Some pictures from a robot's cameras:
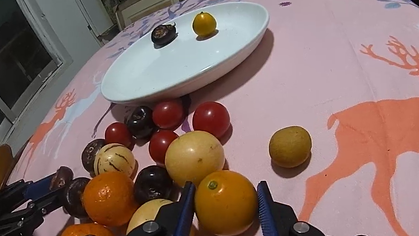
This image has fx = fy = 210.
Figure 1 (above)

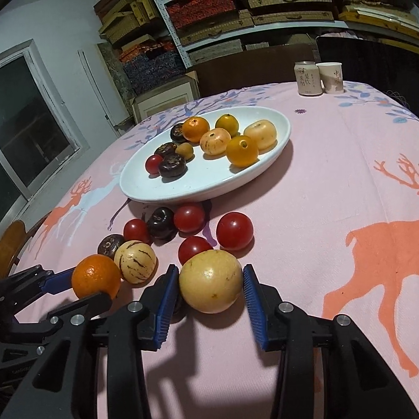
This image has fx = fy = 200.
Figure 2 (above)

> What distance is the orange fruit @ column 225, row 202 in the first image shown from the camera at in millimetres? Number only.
101
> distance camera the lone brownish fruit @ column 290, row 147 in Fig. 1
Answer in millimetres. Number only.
124
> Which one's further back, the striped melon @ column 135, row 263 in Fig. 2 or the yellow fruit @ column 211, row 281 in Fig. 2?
striped melon
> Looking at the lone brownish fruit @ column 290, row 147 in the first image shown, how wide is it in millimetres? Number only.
28
